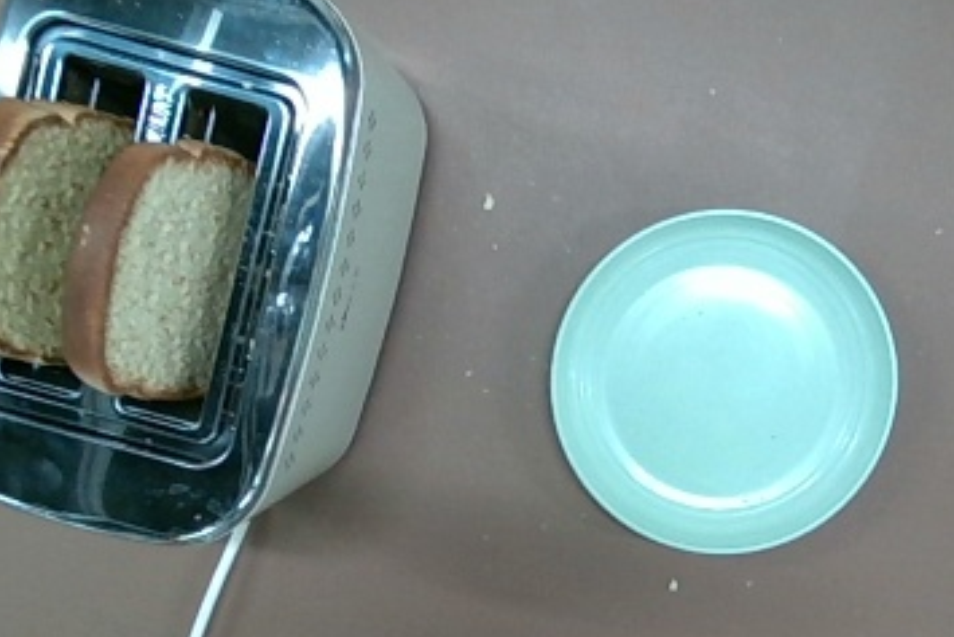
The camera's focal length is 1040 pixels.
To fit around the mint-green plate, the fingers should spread 7.8 inches.
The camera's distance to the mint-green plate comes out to 24.1 inches.
